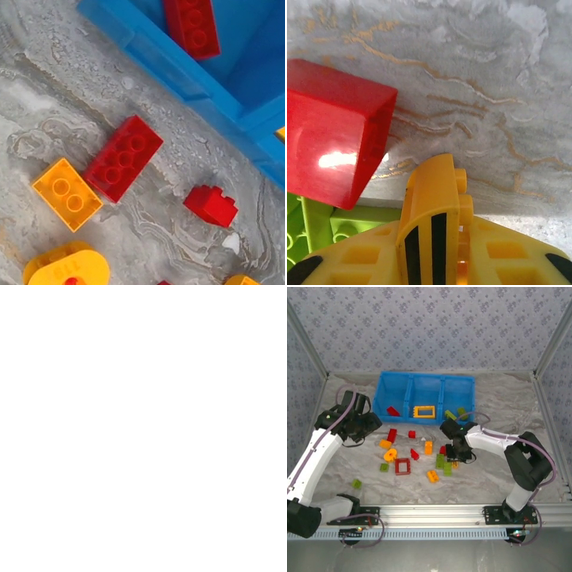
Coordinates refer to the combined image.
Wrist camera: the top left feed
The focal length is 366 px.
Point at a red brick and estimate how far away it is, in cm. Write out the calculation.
Position in the image: (191, 14)
Edge pixels: (166, 22), (214, 13)
Span in the image = sqrt((214 - 166)^2 + (22 - 13)^2) = 49 px
True span: about 3.8 cm
Distance from the camera = focal length * true span / span in the image = 366 * 3.8 / 49 = 28.4 cm
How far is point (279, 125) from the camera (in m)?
0.27
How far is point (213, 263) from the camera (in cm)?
34.3
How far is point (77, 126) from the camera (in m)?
0.29
